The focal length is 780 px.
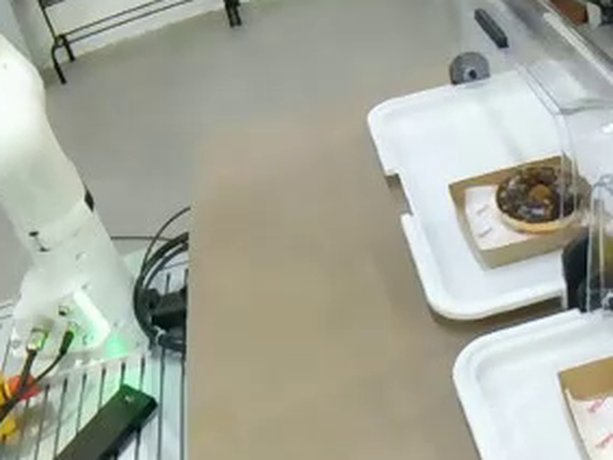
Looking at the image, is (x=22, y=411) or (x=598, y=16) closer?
(x=22, y=411)

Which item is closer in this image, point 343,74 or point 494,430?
point 494,430

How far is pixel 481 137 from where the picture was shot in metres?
0.977

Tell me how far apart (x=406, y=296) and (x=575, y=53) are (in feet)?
0.967

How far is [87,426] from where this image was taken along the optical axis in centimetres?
94.6

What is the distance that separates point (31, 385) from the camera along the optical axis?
3.310 ft

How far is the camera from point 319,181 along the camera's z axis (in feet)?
3.295

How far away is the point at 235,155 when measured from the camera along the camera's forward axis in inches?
44.01

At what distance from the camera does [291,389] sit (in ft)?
2.377

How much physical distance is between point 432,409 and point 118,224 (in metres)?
2.184

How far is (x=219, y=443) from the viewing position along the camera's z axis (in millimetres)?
695

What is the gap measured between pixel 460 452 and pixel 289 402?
174mm

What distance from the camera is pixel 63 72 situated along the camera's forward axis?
13.804ft

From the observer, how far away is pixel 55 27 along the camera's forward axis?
422.5cm

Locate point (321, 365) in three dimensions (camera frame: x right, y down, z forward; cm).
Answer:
(1.3, 12.7, 73.8)

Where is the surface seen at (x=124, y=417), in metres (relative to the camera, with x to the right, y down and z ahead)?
(-0.230, 0.226, 0.945)

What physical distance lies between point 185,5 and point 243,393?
3.859 meters

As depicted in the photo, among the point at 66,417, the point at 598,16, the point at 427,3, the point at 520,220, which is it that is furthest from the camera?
the point at 427,3

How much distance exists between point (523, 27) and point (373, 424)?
0.428 meters

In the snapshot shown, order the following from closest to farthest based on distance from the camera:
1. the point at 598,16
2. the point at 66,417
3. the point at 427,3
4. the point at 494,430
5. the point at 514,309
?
1. the point at 494,430
2. the point at 514,309
3. the point at 66,417
4. the point at 598,16
5. the point at 427,3

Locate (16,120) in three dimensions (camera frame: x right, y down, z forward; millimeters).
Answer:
(-344, -133, 886)

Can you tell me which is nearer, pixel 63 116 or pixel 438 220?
pixel 438 220

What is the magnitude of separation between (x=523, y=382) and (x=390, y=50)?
2760 mm
